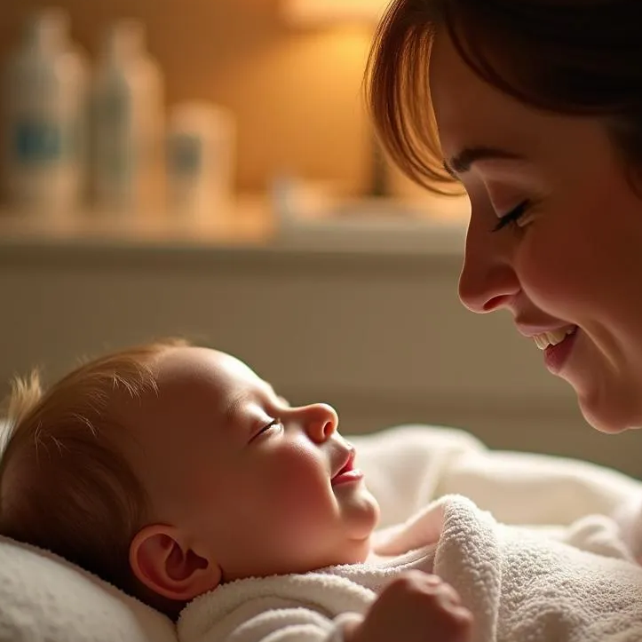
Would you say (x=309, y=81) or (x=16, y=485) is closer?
(x=16, y=485)

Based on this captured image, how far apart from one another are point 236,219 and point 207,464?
1.36 metres

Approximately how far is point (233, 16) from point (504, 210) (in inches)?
71.4

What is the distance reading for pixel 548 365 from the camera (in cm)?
100

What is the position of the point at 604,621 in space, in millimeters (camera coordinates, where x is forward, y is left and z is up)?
(918, -193, -205)

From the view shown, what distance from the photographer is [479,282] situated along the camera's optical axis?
3.06 ft

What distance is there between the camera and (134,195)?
2.48 meters

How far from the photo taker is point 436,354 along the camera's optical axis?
2161mm

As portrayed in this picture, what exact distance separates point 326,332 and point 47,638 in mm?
1319

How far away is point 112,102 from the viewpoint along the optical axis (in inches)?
94.8

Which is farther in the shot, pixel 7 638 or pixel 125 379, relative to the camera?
pixel 125 379

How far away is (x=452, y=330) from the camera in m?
2.15

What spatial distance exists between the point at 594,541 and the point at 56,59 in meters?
1.56

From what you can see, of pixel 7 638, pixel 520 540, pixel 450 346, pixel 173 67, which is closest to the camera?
pixel 7 638

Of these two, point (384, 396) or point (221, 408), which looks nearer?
point (221, 408)

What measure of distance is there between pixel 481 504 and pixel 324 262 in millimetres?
892

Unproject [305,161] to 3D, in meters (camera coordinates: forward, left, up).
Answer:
(2.69, 0.03, 0.32)

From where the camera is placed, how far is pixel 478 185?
0.93 metres

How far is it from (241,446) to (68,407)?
0.14 m

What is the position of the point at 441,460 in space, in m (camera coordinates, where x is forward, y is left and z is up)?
(1.33, -0.12, -0.14)

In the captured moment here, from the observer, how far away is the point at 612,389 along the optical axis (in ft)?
3.03

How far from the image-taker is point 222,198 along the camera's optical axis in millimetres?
2574

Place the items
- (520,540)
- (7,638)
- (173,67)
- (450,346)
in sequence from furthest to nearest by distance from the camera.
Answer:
1. (173,67)
2. (450,346)
3. (520,540)
4. (7,638)
